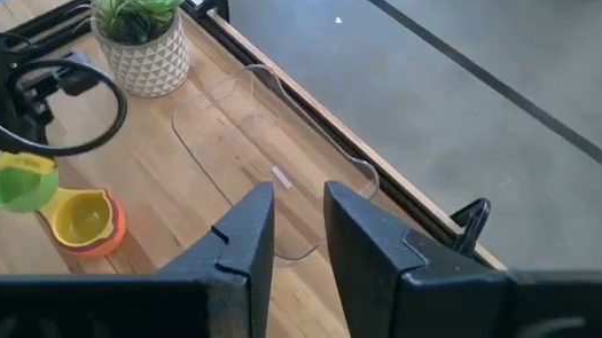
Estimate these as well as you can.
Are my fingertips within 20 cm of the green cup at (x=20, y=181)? No.
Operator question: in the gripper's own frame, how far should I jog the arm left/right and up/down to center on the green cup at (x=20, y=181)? 24.7 cm to the left and 11.2 cm down.
